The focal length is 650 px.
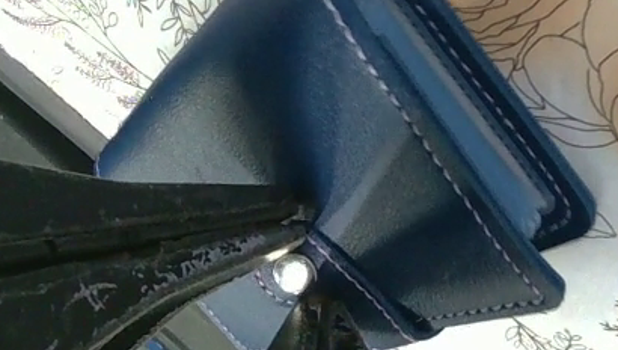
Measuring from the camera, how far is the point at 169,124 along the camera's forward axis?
139mm

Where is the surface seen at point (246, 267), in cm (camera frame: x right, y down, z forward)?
(-1.1, 1.7, 11.9)

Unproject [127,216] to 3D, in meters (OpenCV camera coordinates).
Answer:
(-0.028, 0.007, 0.101)

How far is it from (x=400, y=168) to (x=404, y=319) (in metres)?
0.04

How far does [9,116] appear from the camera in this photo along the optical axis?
225mm

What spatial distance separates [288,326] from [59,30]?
0.359 ft

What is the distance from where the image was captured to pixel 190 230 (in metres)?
0.11

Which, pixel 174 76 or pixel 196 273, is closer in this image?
pixel 196 273

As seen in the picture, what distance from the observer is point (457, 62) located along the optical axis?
108 mm

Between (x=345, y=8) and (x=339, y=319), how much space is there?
0.06 meters

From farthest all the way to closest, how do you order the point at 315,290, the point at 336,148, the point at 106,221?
the point at 315,290
the point at 336,148
the point at 106,221

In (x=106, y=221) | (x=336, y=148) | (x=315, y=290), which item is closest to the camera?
(x=106, y=221)

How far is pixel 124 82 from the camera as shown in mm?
176

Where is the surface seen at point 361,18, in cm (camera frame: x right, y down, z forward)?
(0.8, -2.4, 10.4)

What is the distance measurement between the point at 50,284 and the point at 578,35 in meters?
0.08

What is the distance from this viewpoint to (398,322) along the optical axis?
0.441 feet

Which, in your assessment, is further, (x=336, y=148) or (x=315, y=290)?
(x=315, y=290)

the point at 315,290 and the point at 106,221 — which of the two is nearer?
the point at 106,221

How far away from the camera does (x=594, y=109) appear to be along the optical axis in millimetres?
103

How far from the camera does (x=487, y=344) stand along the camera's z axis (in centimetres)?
14.6

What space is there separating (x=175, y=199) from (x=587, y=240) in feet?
0.24

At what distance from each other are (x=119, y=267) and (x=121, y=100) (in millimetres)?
92

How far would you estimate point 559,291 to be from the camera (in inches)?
4.35
